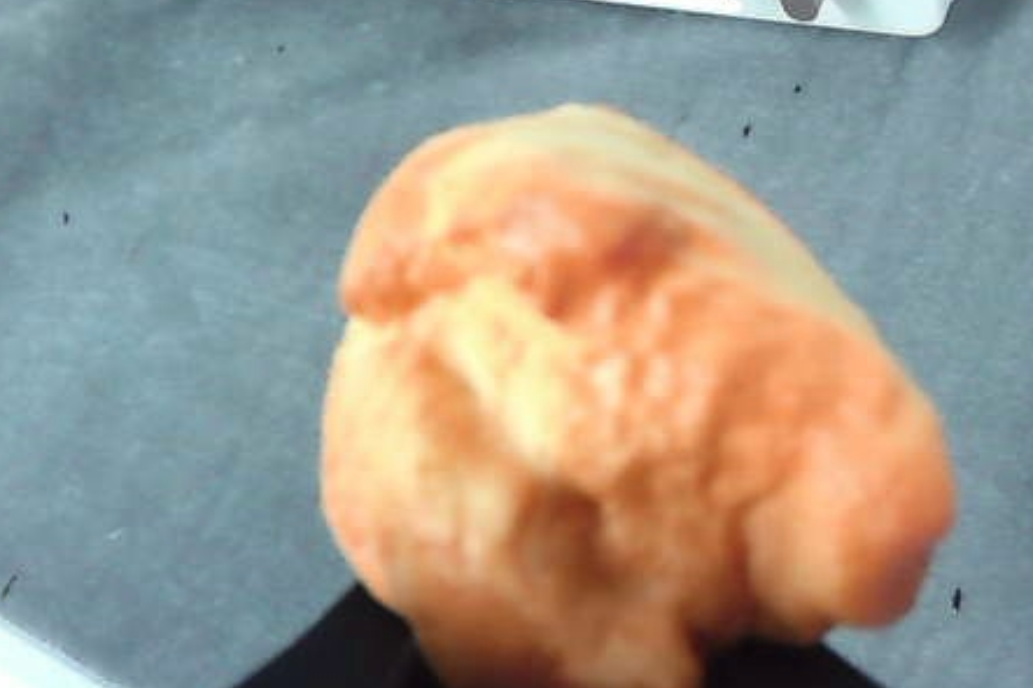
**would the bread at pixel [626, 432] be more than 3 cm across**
Yep

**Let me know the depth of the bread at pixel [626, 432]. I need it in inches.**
~3.0 in

